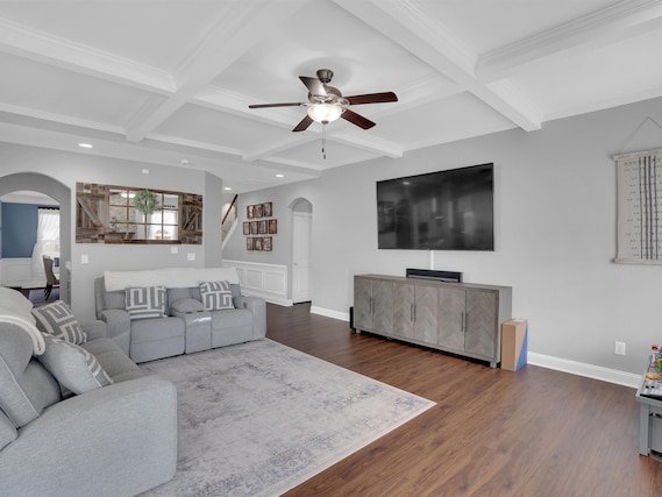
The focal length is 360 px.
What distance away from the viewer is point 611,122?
3.27 meters

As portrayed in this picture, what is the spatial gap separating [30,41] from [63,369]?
6.88 ft

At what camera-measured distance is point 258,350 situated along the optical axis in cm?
436

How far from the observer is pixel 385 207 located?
5.28m

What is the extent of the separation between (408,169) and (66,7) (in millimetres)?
3920

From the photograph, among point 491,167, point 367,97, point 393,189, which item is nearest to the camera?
point 367,97

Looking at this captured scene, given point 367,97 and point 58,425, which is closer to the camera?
point 58,425

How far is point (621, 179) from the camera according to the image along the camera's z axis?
3205 mm

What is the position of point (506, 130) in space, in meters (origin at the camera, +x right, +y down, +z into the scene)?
(2.01, -1.34, 3.99)

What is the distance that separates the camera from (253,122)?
390 centimetres

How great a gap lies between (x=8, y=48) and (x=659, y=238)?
201 inches

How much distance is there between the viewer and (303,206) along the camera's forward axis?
7693 mm

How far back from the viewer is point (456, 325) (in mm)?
4056

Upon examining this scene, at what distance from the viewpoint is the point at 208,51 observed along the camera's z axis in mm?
2377

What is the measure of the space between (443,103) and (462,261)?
1.99 metres

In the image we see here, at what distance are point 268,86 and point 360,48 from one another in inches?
38.2

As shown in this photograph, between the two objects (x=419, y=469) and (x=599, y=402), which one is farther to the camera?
(x=599, y=402)

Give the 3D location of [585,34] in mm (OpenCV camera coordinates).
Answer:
(1532, -1286, 2083)

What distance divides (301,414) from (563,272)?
9.75ft

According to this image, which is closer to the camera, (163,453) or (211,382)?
(163,453)

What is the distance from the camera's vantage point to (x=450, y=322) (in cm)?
411

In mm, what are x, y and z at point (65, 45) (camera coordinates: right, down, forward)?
(-1802, -1378, 2497)

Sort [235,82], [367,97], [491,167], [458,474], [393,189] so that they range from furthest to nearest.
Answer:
[393,189], [491,167], [235,82], [367,97], [458,474]
